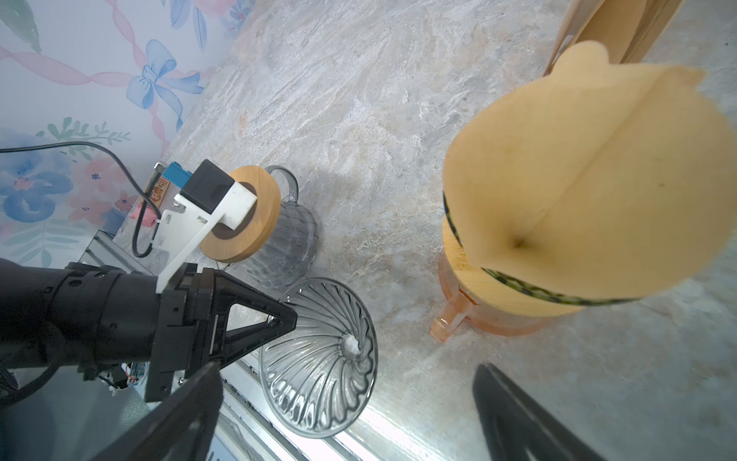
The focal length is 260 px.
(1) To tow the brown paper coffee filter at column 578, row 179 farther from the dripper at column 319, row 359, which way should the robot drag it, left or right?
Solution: right
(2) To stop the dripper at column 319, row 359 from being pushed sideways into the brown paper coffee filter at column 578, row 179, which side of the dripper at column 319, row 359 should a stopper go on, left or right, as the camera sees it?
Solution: right
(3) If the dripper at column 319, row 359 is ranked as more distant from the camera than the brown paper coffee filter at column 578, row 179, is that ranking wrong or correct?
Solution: correct
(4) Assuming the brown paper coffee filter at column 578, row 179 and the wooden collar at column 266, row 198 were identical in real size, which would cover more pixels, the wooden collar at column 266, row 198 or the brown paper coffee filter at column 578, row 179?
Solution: the brown paper coffee filter
